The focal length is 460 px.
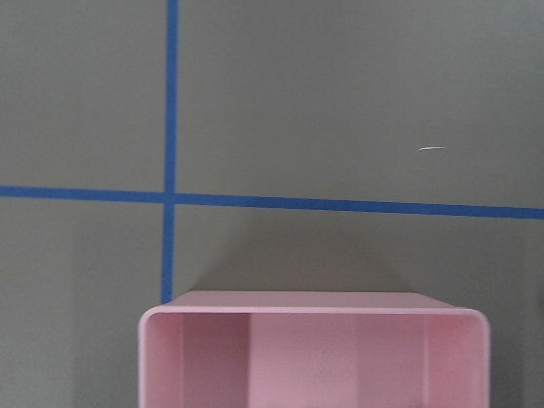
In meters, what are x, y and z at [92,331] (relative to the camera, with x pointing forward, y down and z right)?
(0.414, 0.114, -0.159)

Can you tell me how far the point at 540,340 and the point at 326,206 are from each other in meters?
0.236

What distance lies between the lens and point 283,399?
41.2 centimetres

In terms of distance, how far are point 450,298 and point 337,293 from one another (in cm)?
10.8

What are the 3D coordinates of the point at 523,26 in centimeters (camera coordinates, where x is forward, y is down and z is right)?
(41.5, -16.6, 23.5)

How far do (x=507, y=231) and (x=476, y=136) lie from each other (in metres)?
0.093

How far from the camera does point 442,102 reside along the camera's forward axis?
41.4 centimetres

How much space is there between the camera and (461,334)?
34.9 centimetres

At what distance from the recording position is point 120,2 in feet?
1.350

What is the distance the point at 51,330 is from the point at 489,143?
431 millimetres

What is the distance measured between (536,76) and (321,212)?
0.239 metres

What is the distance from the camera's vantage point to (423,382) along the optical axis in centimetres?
41.3

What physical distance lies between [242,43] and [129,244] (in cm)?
20.7

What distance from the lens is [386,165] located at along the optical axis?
0.415 metres

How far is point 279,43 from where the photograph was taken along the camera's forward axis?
1.355 ft

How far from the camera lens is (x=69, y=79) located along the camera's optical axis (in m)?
0.411

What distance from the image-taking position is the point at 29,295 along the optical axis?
413mm

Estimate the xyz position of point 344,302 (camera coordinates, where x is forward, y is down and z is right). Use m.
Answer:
(0.342, 0.074, 0.054)
